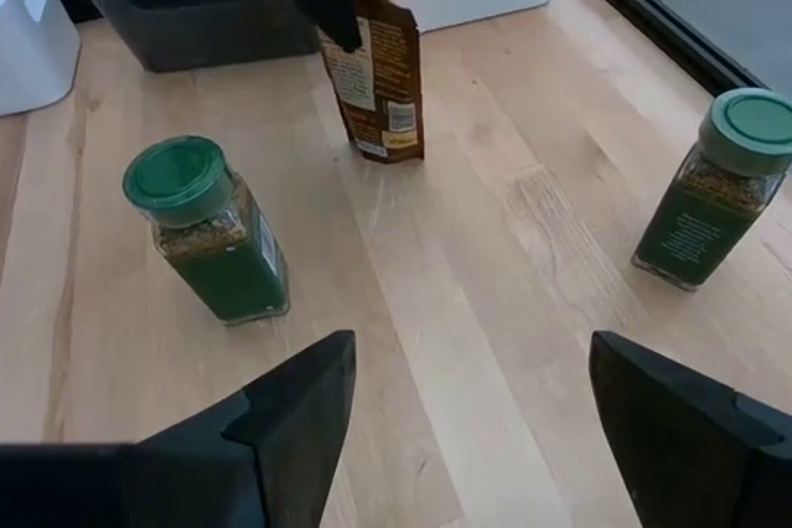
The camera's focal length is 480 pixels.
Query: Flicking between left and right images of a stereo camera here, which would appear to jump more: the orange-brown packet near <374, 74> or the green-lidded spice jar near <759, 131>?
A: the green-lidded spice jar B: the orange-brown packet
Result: A
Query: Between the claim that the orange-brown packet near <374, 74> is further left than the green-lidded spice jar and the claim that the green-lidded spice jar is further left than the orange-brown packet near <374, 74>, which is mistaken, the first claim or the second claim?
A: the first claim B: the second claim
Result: B
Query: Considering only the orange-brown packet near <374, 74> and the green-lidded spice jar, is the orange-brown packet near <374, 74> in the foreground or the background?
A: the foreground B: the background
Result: B
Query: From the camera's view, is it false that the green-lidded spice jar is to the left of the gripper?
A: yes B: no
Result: A
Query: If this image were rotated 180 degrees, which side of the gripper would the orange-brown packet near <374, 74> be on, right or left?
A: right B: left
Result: A
